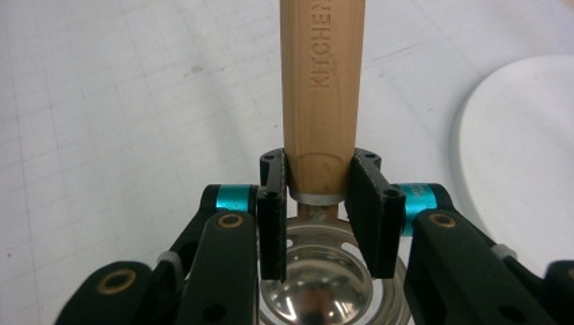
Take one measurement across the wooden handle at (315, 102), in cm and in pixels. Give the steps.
True size ≈ 2.3 cm
Opposite edges: (283, 102), (356, 102)
Size in the image = 356 − 283 = 73 px
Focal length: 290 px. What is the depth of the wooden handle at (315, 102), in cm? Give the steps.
Distance = focal length × true size ÷ size in the image = 290 × 2.3 ÷ 73 = 9.1 cm
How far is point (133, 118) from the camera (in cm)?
22.1
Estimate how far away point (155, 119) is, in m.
0.22
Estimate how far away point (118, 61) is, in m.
0.24
